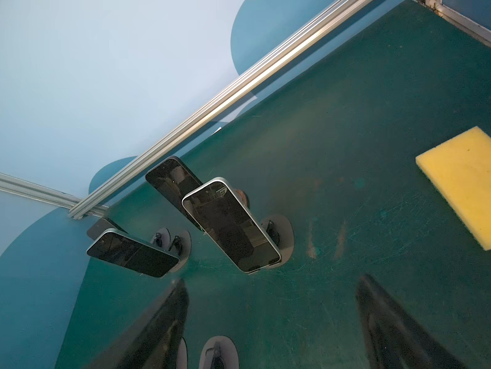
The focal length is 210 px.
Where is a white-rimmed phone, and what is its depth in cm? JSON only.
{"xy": [214, 204], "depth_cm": 26.1}
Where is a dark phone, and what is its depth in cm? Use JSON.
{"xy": [171, 177], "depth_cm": 33.3}
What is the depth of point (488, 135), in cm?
25.6
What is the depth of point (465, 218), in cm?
22.1
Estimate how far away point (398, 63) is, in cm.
37.2
